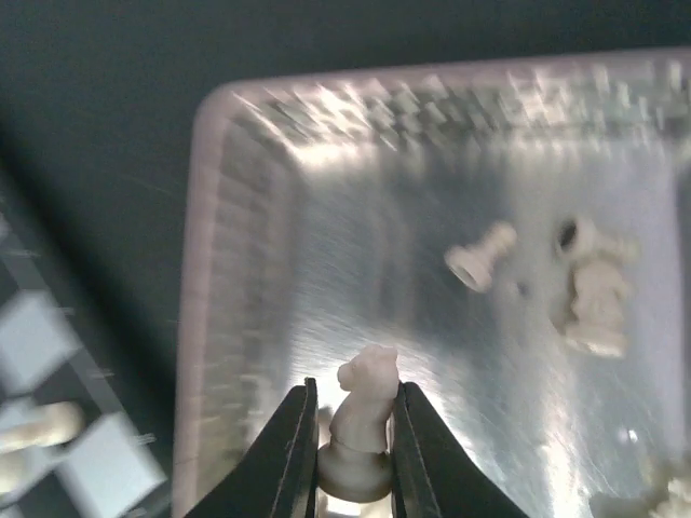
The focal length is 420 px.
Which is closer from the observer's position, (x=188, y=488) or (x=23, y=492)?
(x=188, y=488)

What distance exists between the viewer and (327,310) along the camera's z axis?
163 millimetres

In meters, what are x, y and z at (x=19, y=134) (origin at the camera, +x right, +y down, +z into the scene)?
(-0.155, -0.061, 0.201)

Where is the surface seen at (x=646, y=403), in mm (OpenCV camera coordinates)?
(101, 47, 139)

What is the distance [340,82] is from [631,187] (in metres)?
0.106

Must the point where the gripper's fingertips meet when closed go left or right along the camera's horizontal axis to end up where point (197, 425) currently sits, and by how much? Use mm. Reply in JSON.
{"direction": "left", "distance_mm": 47}

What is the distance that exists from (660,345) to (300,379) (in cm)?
12.5

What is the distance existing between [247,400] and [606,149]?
160 millimetres

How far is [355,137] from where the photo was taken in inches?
6.44

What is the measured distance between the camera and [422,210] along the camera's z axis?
0.158 meters

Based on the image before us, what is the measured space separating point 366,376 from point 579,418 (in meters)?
0.097

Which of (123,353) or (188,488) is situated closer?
(188,488)

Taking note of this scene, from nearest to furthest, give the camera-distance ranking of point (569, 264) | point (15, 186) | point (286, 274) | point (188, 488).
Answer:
point (188, 488) < point (569, 264) < point (286, 274) < point (15, 186)

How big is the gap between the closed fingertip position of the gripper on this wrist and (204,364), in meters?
0.057

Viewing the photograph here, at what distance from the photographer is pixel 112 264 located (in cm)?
18.6

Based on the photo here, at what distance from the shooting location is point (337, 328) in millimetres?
162

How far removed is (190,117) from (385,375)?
14.8cm

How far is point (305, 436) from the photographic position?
70 mm

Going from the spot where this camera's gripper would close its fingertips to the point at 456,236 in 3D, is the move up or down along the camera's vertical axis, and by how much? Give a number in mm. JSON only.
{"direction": "up", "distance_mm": 42}

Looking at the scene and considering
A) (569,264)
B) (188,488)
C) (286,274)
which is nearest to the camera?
(188,488)

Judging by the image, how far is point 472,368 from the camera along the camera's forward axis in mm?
151

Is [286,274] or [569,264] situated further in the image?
[286,274]

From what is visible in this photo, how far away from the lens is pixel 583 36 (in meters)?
0.154

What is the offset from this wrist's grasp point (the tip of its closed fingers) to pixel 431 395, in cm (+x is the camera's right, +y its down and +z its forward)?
(3.0, 1.6, 5.8)

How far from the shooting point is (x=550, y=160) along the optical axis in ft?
0.493

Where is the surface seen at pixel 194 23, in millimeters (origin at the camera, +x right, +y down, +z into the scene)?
(-65, -106, 187)

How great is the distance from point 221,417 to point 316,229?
0.250 feet
